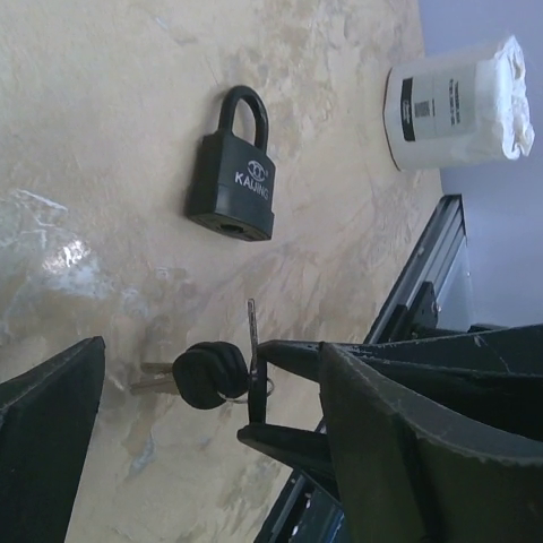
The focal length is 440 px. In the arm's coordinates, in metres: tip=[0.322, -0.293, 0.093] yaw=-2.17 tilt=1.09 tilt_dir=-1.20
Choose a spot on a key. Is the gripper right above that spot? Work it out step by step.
Key: pixel (209, 376)
Where the gripper would land: (83, 325)
Error right in the image ~ 0.024 m
Error up in the image ~ -0.017 m
Image right, in the arm's axes = (cos(yaw), sin(yaw)) = (cos(-2.17), sin(-2.17)) = (-0.564, -0.826)
Image up, in the arm's axes = (-sin(yaw), cos(yaw)) = (0.826, -0.564)
Move = error right * image right + error up * image up = 0.024 * (-0.564, -0.826) + (-0.017) * (0.826, -0.564) = (-0.028, -0.010) m
Goal = tip + move = (0.322, -0.293) + (-0.028, -0.010) = (0.294, -0.303) m
Length of the move = sqrt((-0.028)**2 + (-0.010)**2) = 0.030 m
Lined up (within 0.02 m)? 0.030 >= 0.02, so no
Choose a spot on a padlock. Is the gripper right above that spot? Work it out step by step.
Padlock: pixel (232, 187)
Where the gripper would land: (83, 325)
Error right in the image ~ 0.072 m
Error up in the image ~ 0.070 m
Image right, in the arm's axes = (cos(yaw), sin(yaw)) = (cos(-2.17), sin(-2.17)) = (-0.564, -0.826)
Image up, in the arm's axes = (-sin(yaw), cos(yaw)) = (0.826, -0.564)
Move = error right * image right + error up * image up = 0.072 * (-0.564, -0.826) + 0.070 * (0.826, -0.564) = (0.017, -0.099) m
Goal = tip + move = (0.322, -0.293) + (0.017, -0.099) = (0.339, -0.392) m
Length of the move = sqrt(0.017**2 + (-0.099)**2) = 0.100 m
Lined up (within 0.02 m)? 0.100 >= 0.02, so no
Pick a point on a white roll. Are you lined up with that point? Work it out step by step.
White roll: pixel (458, 102)
Where the gripper would land: (83, 325)
Error right in the image ~ 0.335 m
Error up in the image ~ 0.179 m
Image right, in the arm's axes = (cos(yaw), sin(yaw)) = (cos(-2.17), sin(-2.17)) = (-0.564, -0.826)
Image up, in the arm's axes = (-sin(yaw), cos(yaw)) = (0.826, -0.564)
Move = error right * image right + error up * image up = 0.335 * (-0.564, -0.826) + 0.179 * (0.826, -0.564) = (-0.041, -0.378) m
Goal = tip + move = (0.322, -0.293) + (-0.041, -0.378) = (0.281, -0.671) m
Length of the move = sqrt((-0.041)**2 + (-0.378)**2) = 0.380 m
Lined up (within 0.02 m)? 0.380 >= 0.02, so no
